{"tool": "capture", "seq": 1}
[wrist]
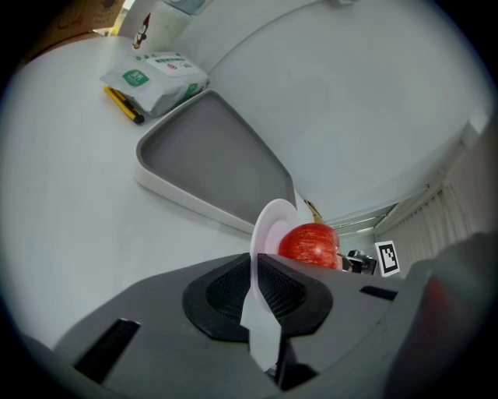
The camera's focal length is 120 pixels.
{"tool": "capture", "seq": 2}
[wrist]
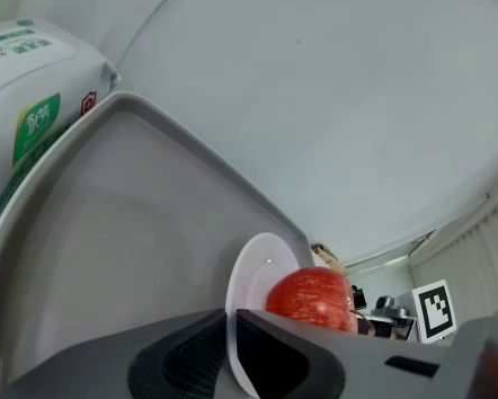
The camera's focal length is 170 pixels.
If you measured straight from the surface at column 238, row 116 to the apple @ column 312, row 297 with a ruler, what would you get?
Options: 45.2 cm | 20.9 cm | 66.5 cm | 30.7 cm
30.7 cm

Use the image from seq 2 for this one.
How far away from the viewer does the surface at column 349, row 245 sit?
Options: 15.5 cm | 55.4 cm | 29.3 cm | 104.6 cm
104.6 cm

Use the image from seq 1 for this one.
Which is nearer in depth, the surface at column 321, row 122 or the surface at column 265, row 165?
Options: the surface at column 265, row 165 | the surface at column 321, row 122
the surface at column 265, row 165

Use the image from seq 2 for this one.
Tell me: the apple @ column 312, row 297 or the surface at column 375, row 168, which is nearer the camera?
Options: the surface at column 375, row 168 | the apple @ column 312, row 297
the apple @ column 312, row 297

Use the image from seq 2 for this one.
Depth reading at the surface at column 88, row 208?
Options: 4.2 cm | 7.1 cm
7.1 cm

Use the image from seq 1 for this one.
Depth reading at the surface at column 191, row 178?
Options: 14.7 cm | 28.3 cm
14.7 cm

